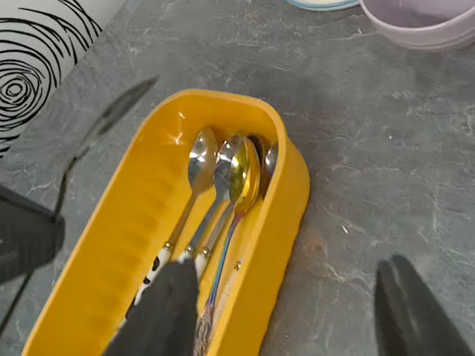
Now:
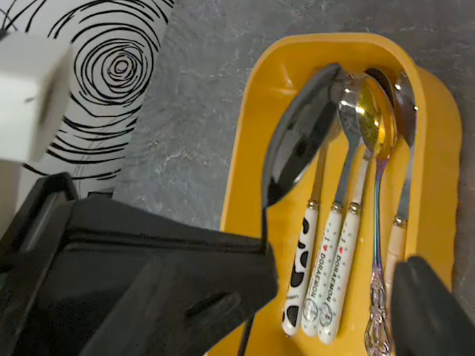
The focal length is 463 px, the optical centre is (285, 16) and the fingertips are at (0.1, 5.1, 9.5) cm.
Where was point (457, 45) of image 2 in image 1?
[322, 133]
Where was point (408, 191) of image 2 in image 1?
[251, 238]
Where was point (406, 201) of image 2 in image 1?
[247, 247]
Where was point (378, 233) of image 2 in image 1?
[219, 275]
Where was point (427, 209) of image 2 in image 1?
[259, 253]
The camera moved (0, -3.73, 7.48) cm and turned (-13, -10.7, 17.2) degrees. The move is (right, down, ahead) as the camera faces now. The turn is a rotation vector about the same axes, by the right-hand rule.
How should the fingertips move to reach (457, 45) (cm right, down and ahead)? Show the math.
Same point in image 1: (322, 133)
Lens distortion: small, but non-square pixels can throw off triangulation
Depth by eye ≈ 31.1 cm
Right of the camera ≈ 11.6 cm
Down from the camera ≈ 1.8 cm
From the fingertips = (right, down, depth) - fingertips = (11.6, 1.8, 31.1) - (0.1, 5.1, 9.5) = (11.5, -3.3, 21.6) cm
Would closing now pinch that exact spot? no
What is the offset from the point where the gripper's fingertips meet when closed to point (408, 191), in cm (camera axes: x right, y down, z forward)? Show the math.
Same point in image 1: (251, 238)
Lens distortion: small
Without the rotation = (251, 238) rotated by (13, 10.7, -17.2) degrees = (384, 111)
Shift in y = 111 - 191 = -80 px
Pixels from centre = 111 - 16 = 95 px
Depth = (focal length · move down - pixels from centre · move ahead) / shift = (463 · (-3.73) - 95 · 7.48) / (-80) = (-1726.99 - 710.6) / (-80) = -2437.59 / (-80) = 30.5 cm
Right of the camera ≈ 8.2 cm
Down from the camera ≈ 10.7 cm
From the fingertips = (right, down, depth) - fingertips = (8.2, 10.7, 30.5) - (0.1, 5.1, 9.5) = (8.1, 5.6, 21.0) cm
Would closing now pinch that exact spot? no
